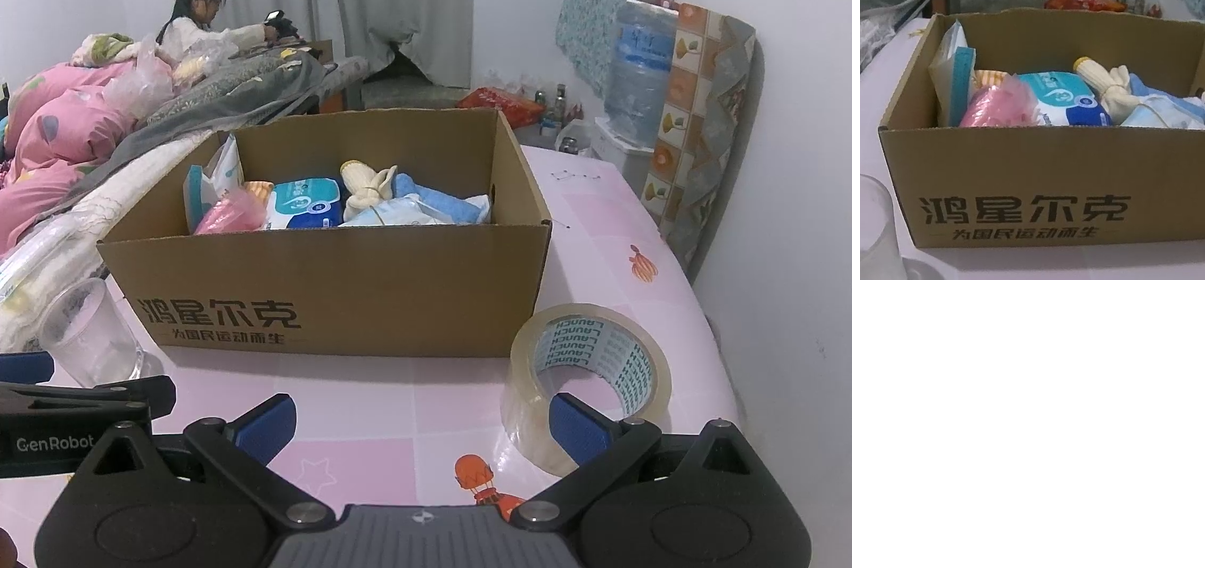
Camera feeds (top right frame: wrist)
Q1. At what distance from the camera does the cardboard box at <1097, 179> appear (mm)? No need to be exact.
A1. 222 mm

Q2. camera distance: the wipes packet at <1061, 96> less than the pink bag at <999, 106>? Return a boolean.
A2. False

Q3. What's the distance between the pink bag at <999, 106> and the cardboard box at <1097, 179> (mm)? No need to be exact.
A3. 98 mm

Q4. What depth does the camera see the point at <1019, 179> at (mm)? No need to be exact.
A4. 218 mm

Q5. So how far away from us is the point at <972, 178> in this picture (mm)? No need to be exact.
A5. 215 mm

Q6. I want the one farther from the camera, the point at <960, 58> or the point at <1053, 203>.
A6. The point at <960, 58>

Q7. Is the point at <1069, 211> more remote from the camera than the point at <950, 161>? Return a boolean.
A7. True

